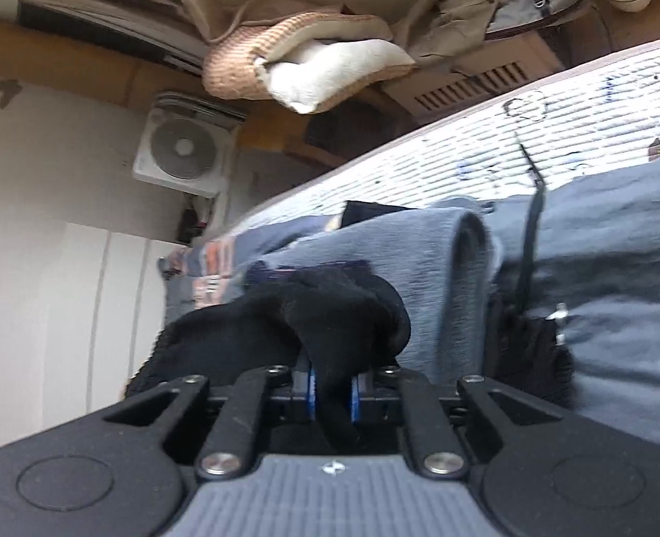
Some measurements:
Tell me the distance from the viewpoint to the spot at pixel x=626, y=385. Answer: 218 mm
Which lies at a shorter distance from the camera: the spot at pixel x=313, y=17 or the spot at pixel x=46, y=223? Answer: the spot at pixel x=313, y=17
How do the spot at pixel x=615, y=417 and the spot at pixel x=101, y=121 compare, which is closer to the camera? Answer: the spot at pixel x=615, y=417
